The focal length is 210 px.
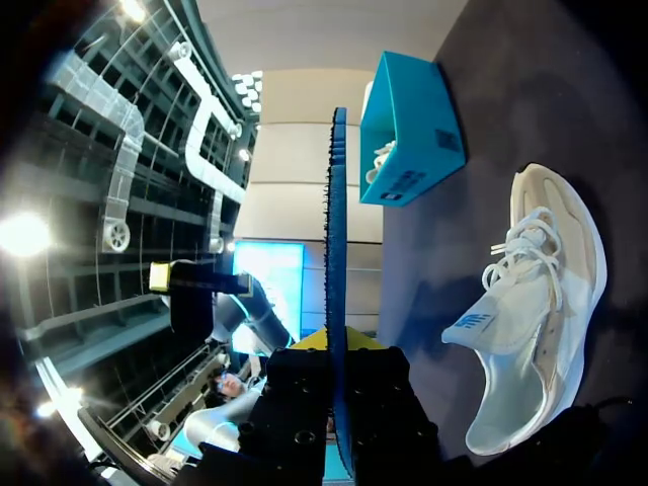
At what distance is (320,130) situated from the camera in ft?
7.231

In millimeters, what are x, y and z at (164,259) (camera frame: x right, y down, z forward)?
(-4367, 267, 4049)

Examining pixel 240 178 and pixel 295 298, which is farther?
pixel 240 178

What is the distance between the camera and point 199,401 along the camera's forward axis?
411.7 cm

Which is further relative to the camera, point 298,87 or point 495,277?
point 298,87

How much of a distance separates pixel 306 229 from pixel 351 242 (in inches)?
17.30

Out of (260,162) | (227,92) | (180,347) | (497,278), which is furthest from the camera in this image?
(180,347)

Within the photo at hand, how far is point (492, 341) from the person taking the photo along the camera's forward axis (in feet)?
0.282

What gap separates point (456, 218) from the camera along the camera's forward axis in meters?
0.366

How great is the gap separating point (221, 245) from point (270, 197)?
511.3cm

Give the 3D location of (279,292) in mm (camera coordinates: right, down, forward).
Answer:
(-503, 371, 1768)

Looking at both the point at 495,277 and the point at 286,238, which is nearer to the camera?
the point at 495,277

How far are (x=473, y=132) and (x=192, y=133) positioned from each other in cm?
537.1

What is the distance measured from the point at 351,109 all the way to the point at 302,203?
1.152 metres

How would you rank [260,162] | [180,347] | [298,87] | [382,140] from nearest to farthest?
[382,140], [298,87], [260,162], [180,347]

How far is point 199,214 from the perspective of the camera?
5271mm

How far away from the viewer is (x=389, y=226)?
2.653 feet

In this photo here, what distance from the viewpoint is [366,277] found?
1.993m

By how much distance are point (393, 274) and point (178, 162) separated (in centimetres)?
539.1

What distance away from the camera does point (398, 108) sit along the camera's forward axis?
0.309m

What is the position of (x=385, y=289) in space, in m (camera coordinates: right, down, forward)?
(0.187, 0.159, 0.826)

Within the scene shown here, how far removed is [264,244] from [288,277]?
0.358m

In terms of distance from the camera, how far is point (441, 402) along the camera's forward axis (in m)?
0.320
